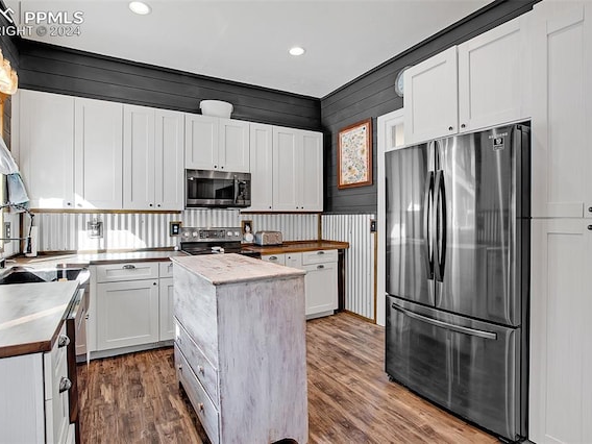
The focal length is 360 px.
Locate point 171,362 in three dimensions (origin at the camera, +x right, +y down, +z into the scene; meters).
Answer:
(-1.08, 1.21, 3.04)

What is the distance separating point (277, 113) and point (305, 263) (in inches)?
78.9

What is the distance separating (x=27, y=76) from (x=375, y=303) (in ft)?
13.6

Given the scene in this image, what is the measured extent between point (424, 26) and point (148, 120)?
2708mm

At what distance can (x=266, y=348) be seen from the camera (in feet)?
5.95

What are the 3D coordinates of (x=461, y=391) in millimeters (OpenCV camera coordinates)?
(984, 1011, 2152)

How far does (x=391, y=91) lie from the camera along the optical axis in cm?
381

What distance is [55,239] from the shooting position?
3353 millimetres

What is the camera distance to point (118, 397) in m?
2.42

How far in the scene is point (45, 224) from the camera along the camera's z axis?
3.32 meters

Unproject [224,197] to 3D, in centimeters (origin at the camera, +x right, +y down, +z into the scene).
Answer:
(-78, -27, 385)

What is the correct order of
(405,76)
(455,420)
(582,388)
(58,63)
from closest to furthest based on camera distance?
(582,388) → (455,420) → (405,76) → (58,63)

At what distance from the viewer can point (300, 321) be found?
1.91 m

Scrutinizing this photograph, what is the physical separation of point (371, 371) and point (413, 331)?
0.63 metres

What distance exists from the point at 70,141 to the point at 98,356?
76.2 inches

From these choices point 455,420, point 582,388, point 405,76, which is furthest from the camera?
point 405,76

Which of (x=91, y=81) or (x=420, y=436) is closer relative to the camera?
(x=420, y=436)

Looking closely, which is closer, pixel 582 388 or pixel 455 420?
pixel 582 388

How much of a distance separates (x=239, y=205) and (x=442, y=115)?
2.26 m

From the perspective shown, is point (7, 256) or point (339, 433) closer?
point (339, 433)

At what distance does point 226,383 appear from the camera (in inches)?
67.4

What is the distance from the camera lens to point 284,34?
126 inches

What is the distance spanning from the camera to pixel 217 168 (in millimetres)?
3880
